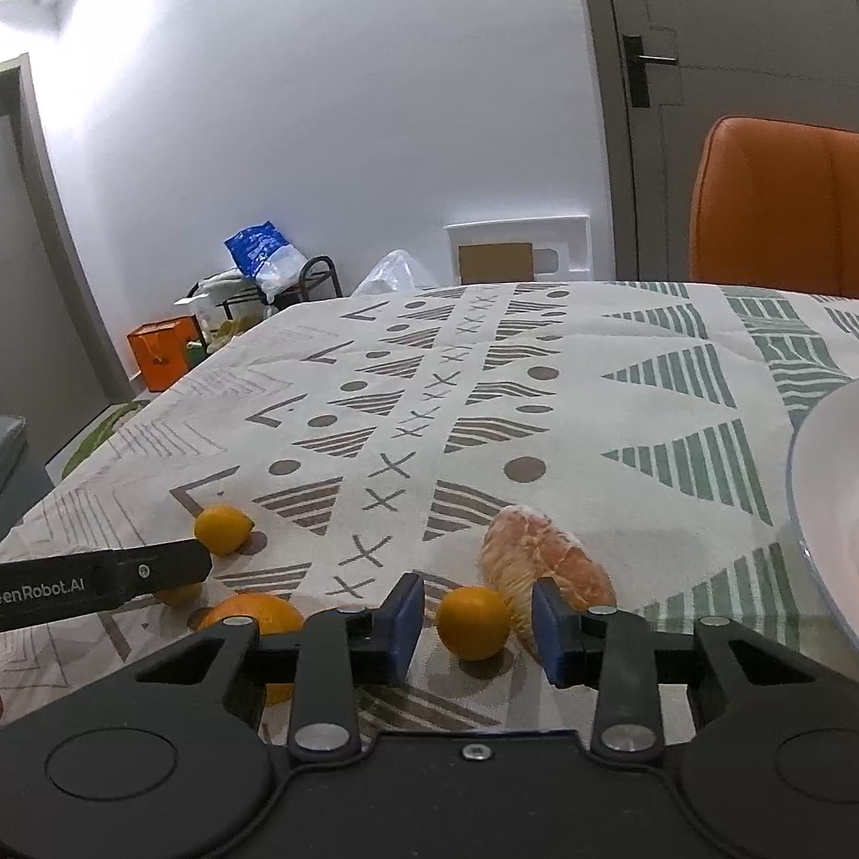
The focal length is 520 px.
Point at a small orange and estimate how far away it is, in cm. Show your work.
Location: (474, 621)
Opposite edges: (434, 624), (512, 624)
Size in the image = 512 - 434 = 78 px
Real size ≈ 2.5 cm
Depth = focal length * real size / size in the image = 520 * 2.5 / 78 = 16.7 cm
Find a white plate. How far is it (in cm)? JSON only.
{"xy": [833, 448], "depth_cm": 17.9}
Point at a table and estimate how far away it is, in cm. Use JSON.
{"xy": [602, 434], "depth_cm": 24.9}
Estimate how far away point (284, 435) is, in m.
0.298
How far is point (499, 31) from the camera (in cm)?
115.6
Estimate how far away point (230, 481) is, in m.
0.265
